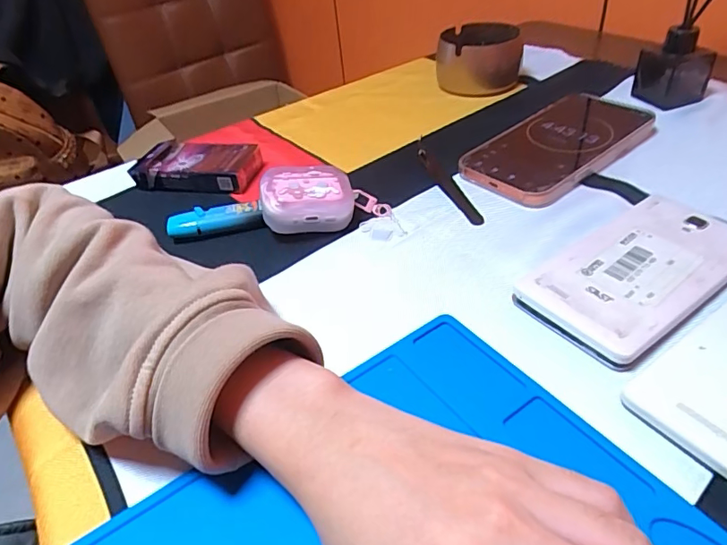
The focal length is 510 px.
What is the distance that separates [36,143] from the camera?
968mm

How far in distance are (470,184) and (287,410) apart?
254 mm

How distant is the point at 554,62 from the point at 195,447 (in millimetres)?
546

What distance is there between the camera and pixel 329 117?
0.549 m

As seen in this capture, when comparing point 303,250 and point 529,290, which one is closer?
point 529,290

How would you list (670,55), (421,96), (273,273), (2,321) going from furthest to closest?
(421,96) > (670,55) > (273,273) > (2,321)

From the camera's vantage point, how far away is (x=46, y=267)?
0.852 ft

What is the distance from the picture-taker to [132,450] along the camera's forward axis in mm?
246

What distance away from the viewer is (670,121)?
0.448m

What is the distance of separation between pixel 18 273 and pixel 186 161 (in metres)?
0.202

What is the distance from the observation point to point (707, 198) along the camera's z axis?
1.177ft

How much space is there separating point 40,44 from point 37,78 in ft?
0.473

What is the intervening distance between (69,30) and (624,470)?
54.88 inches

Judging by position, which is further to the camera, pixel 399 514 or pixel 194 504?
pixel 194 504

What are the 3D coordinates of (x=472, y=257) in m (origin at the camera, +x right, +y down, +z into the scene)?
(0.071, -0.010, 0.336)

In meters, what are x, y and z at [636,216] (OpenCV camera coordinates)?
(0.177, -0.037, 0.336)

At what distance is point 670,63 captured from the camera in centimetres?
44.9

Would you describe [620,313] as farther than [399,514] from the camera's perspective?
Yes

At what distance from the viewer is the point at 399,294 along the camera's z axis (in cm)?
34.4

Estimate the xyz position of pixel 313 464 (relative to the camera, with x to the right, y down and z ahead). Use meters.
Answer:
(-0.019, 0.072, 0.195)

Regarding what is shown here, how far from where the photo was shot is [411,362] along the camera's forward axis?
0.892 ft

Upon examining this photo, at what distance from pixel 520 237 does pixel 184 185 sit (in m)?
0.276

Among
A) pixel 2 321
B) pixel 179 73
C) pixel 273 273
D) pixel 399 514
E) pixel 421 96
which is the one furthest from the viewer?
pixel 179 73
